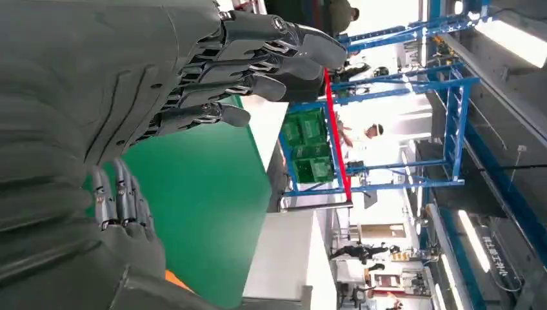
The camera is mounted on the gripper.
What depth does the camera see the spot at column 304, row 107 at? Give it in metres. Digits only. 2.59
